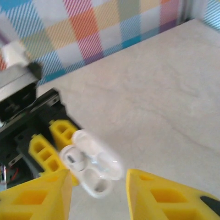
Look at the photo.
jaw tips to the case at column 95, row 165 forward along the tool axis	0.061 m
